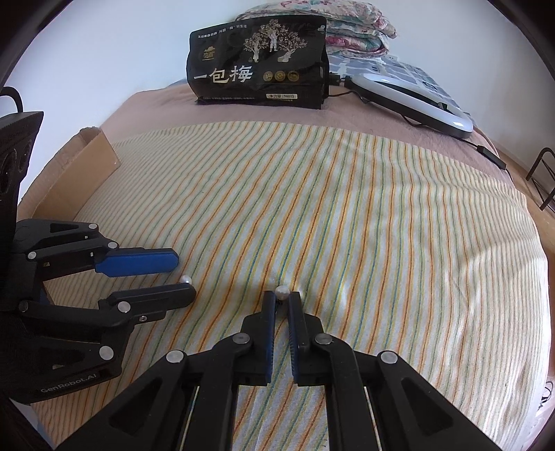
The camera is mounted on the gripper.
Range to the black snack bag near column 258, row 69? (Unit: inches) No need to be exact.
approx. 9 inches

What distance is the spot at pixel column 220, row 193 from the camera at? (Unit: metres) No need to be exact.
approx. 0.17 metres

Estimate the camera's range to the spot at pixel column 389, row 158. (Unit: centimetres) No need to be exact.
approx. 18 centimetres

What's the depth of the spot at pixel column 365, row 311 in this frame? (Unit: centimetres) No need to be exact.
approx. 11 centimetres

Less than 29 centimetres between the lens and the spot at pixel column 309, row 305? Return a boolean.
true

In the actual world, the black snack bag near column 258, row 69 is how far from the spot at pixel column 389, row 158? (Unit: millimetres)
approx. 226 millimetres

